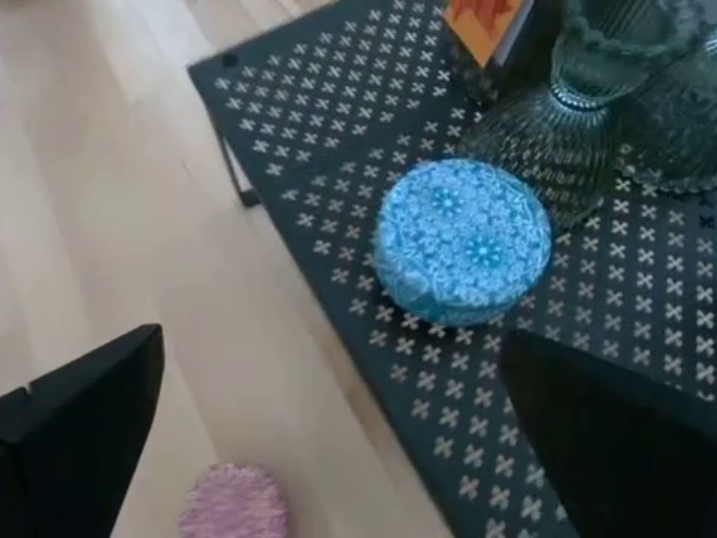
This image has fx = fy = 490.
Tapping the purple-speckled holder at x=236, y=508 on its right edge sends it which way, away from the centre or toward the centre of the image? away from the centre
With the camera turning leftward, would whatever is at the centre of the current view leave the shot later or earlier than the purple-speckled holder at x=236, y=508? earlier
